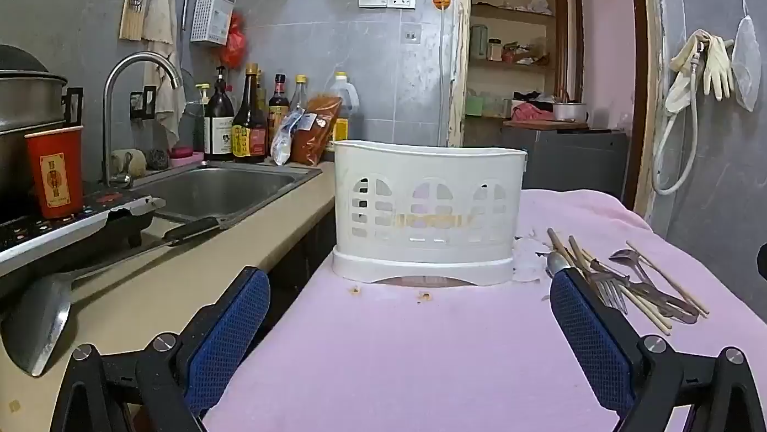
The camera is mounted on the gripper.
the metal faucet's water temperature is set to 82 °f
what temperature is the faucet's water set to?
82 °f

Before I go further, how long is the white slotted utensil holder at pixel (x=429, y=212)? In centimetres, please. No need to be exact.
Roughly 18 cm

teleop here, will the white slotted utensil holder at pixel (x=429, y=212) fit between the pads at 20 cm open? Write 1 for yes and 0 for no.
1

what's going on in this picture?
a gripper with two blue-padded fingers is facing a white slotted holder on a pink cloth in a kitchen, with utensils lying to the right and a counter with a sink and bottles to the left.

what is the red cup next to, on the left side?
a big metal pot

